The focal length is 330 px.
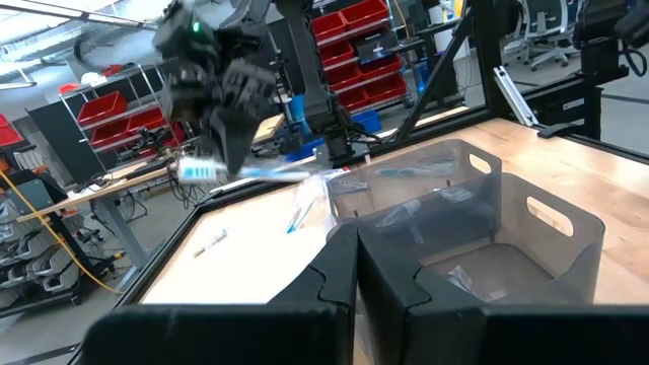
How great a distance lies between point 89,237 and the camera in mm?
3089

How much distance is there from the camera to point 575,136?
51.9 cm

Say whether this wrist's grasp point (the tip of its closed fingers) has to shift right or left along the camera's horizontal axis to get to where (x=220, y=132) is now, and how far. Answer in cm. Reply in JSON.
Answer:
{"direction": "left", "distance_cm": 13.3}

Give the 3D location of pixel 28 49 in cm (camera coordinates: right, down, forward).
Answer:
(-367.9, -168.9, 401.0)

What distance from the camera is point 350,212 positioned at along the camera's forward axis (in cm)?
48.6

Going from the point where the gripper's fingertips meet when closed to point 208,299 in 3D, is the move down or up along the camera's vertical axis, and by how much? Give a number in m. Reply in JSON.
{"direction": "down", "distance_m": 0.136}

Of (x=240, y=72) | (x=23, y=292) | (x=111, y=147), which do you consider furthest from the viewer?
(x=111, y=147)

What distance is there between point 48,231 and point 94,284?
0.588m

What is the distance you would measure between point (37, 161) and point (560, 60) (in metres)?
5.222

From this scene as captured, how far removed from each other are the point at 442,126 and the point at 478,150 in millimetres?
358

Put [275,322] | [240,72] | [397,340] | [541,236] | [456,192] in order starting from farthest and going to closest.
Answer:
[240,72]
[456,192]
[541,236]
[397,340]
[275,322]

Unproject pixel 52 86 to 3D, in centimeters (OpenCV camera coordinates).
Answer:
(-358.1, -129.6, 422.4)

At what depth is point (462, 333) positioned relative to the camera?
0.129ft

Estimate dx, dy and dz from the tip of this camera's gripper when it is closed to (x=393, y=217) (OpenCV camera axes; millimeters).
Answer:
(58, 13, 230)

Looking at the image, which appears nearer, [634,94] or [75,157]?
[634,94]

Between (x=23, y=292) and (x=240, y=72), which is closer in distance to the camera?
(x=240, y=72)

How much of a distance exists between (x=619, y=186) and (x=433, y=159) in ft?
0.692

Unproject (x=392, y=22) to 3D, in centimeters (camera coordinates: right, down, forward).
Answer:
(85.0, -212.8, 425.2)

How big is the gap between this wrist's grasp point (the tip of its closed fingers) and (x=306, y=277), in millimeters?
42

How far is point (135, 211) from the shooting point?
4212 mm

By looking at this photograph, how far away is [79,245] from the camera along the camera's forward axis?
8.888 ft

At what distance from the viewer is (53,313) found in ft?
8.470

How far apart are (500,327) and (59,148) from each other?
19.261 ft

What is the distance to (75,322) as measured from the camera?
234.9cm

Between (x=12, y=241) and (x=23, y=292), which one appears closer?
(x=12, y=241)

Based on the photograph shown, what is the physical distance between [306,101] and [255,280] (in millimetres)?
385

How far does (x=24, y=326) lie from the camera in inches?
99.61
